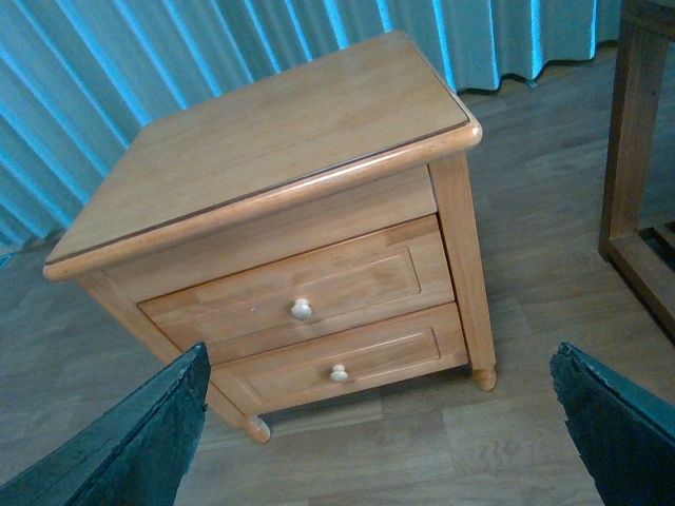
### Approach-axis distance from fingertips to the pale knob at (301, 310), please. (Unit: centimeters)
About 32.9 cm, forward only.

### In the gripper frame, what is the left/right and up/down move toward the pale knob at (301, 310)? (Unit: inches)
It's 2.1 in left and 9.3 in down in the gripper's frame.

